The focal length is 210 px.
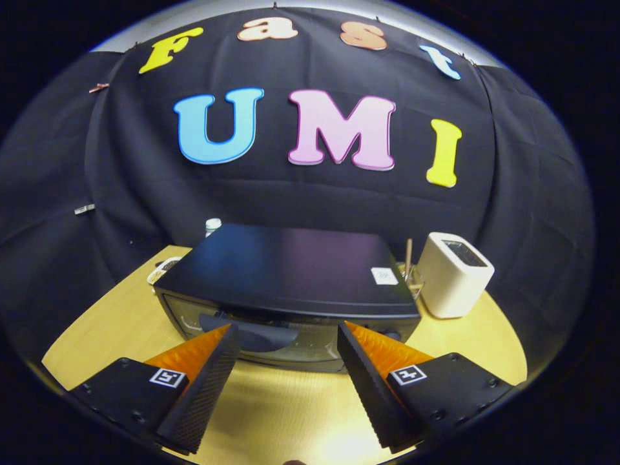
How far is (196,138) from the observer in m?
0.630

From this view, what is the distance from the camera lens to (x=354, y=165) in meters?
0.731

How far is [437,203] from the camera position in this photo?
0.816 metres

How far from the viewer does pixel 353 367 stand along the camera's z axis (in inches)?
3.99

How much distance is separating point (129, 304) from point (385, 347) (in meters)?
0.570

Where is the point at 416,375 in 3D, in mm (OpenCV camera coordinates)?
(49, 70, 62)

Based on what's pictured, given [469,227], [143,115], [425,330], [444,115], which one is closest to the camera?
[425,330]

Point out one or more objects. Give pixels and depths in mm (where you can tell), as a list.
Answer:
- small bottle [212, 226]
- white toaster [456, 274]: 346 mm
- small wooden stick [408, 257]
- wooden table [272, 407]
- toaster oven [285, 284]
- bowl [164, 267]

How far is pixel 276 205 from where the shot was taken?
776 mm

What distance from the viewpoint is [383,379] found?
71mm

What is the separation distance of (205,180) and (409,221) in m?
0.851

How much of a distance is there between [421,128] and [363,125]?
0.260m

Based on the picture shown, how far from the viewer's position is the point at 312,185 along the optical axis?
0.755 metres

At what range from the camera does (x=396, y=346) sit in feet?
0.342

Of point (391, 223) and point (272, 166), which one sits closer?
point (272, 166)

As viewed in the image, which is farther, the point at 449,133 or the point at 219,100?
the point at 449,133

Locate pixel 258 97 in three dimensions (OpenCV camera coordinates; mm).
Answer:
(-167, -558, 591)

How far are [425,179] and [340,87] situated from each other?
0.534 metres
